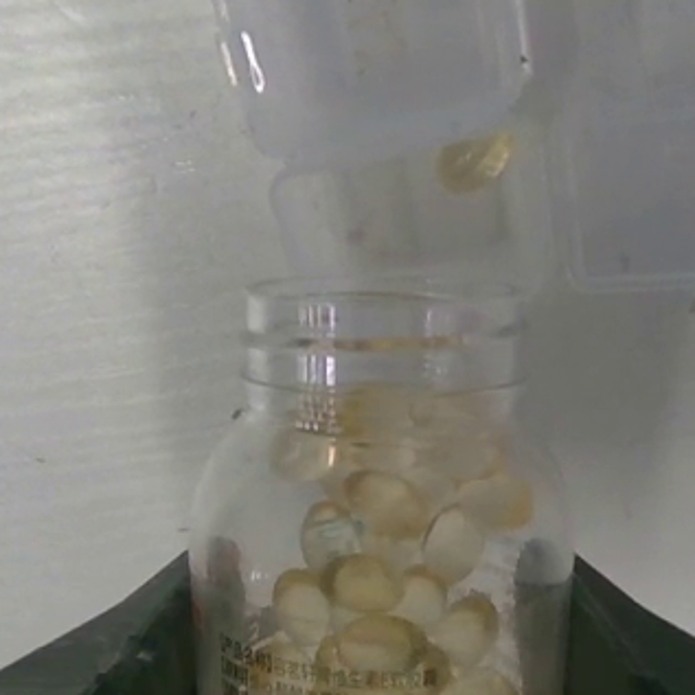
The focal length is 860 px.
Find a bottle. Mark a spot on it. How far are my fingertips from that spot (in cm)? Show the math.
Where the fingertips would meet: pixel (383, 552), depth: about 14.9 cm
Bottle: pixel (380, 555), depth: about 9.9 cm
Forward = object depth - fingertip depth = 9.9 - 14.9 = -5.0 cm
Right of the fingertips: about 0.0 cm
Down from the fingertips: about -0.5 cm
Distance = sqrt(forward^2 + right^2 + down^2) = sqrt((-5.0)^2 + 0.0^2 + (-0.5)^2) = 5.0 cm
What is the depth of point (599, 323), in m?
0.158
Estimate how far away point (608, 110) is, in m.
0.138
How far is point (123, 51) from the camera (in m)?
0.135
